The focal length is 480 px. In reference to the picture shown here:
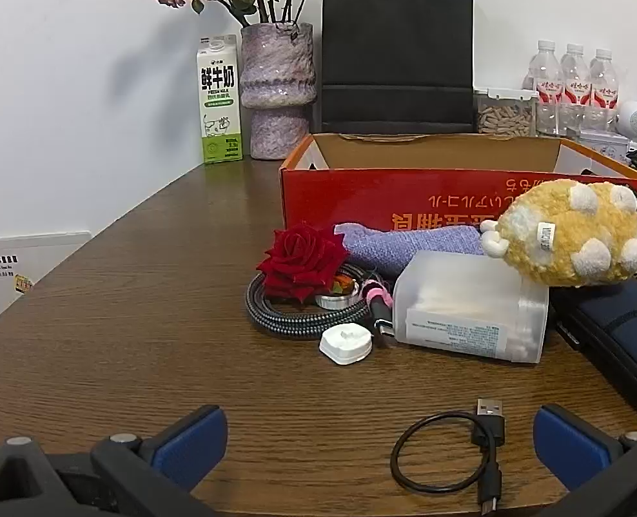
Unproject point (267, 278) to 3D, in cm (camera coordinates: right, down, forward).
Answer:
(-3.4, 1.3, 31.8)

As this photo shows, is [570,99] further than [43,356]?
Yes

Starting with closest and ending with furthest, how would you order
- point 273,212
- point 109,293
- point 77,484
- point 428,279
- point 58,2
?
point 77,484 → point 428,279 → point 109,293 → point 273,212 → point 58,2

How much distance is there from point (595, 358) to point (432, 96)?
24.46 inches

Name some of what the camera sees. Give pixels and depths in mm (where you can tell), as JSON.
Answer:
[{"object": "short black USB cable", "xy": [448, 455]}, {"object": "braided cable", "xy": [280, 316]}, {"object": "translucent plastic box", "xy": [468, 316], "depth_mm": 242}, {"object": "white plug", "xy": [344, 345], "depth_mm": 260}, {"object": "yellow plush toy", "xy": [572, 235], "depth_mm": 203}, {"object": "purple cloth", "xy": [405, 244]}]

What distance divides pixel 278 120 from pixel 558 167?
46.9 centimetres

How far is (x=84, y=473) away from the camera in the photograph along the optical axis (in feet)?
0.272

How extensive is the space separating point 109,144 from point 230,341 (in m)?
0.858

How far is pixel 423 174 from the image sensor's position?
1.212ft

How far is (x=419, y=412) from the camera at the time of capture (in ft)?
0.712

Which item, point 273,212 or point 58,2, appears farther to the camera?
point 58,2

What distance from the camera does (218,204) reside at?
58.2 centimetres

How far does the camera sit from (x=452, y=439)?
0.197m

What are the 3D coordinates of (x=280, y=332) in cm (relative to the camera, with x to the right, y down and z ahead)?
(-2.3, 4.4, 28.8)

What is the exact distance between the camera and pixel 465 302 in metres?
0.245

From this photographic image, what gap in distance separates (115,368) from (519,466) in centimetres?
22.8

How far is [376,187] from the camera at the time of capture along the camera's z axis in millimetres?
378

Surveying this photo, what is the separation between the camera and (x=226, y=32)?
866 mm
